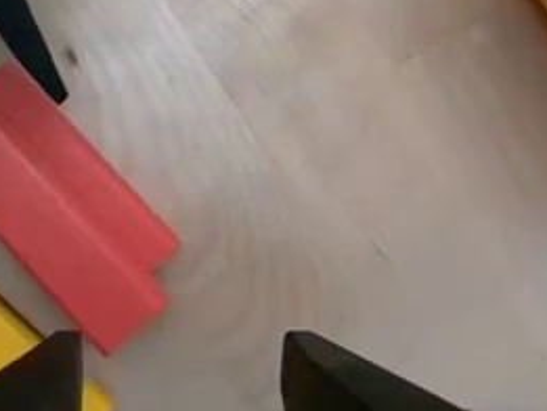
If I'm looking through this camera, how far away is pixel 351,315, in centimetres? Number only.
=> 21.4
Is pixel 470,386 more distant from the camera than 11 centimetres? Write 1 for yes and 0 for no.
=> 1
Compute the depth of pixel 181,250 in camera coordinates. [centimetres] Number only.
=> 20.7
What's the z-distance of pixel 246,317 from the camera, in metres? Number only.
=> 0.210
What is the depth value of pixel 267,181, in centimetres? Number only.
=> 21.2
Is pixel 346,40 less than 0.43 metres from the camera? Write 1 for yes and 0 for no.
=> 1
